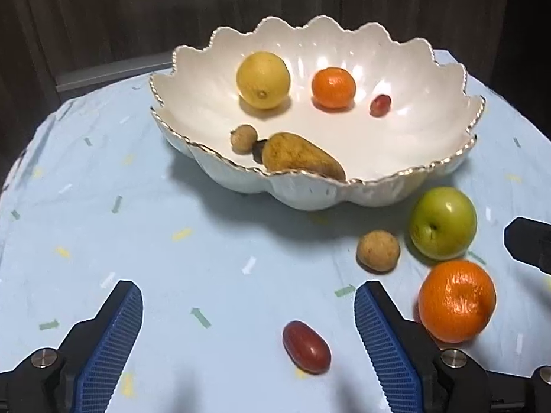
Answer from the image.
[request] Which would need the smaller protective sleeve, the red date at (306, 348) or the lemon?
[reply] the red date
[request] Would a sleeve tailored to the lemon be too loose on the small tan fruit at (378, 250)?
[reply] yes
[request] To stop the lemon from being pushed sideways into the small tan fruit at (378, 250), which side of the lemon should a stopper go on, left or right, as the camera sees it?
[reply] right
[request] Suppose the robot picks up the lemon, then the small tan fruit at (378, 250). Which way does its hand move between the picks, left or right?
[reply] right
